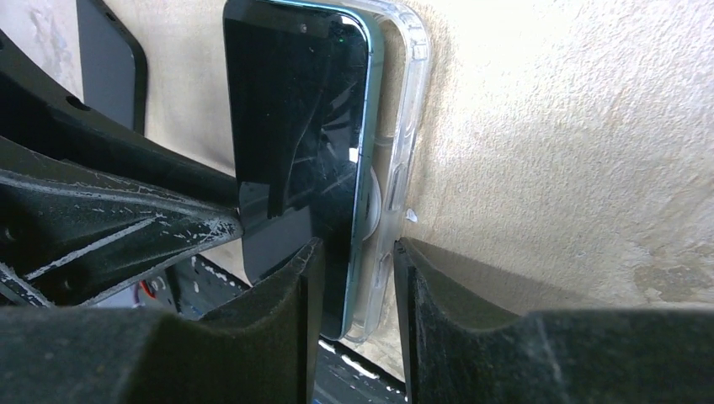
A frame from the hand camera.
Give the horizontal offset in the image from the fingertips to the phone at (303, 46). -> left 0.7 inches
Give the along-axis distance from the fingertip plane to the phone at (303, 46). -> around 1.5 inches
